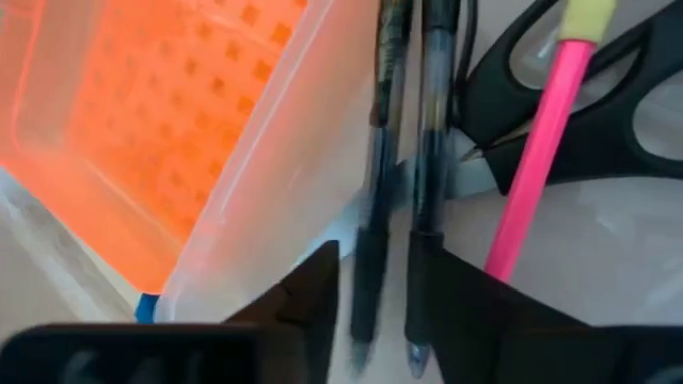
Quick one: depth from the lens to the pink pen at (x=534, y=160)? about 0.080 m
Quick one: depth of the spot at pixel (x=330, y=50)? about 0.131 m
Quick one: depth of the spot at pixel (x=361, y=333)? about 0.112 m
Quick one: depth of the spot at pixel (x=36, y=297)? about 0.254 m
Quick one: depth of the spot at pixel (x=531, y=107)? about 0.090 m
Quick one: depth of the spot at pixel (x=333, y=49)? about 0.130 m
